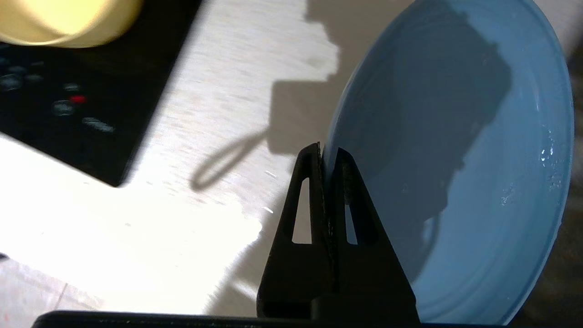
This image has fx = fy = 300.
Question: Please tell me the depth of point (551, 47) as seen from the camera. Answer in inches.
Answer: approximately 6.5 in

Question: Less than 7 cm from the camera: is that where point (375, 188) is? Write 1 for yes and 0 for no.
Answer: 0

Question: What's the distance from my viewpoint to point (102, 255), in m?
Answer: approximately 0.274 m

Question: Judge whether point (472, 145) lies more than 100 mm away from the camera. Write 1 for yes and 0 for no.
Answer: 1

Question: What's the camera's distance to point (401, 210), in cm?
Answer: approximately 16.5 cm

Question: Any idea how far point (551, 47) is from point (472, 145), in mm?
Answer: approximately 68 mm

